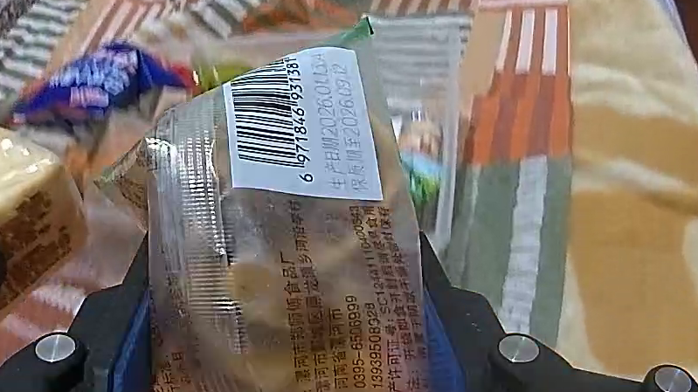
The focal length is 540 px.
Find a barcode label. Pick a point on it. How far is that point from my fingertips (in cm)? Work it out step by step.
Where the fingertips would meet: at (285, 266), depth ≈ 12.9 cm
Barcode label: at (305, 130), depth ≈ 10.1 cm
Forward = object depth - fingertip depth = 10.1 - 12.9 = -2.8 cm
Right of the fingertips ≈ 0.3 cm
Down from the fingertips ≈ -3.4 cm
Straight-line distance = √(forward² + right² + down²) = √((-2.8)² + 0.3² + (-3.4)²) = 4.4 cm
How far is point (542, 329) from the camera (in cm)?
21.2
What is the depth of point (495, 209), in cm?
27.0
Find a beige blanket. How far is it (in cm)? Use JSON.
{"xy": [689, 201], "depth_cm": 22.9}
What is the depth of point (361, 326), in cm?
9.1
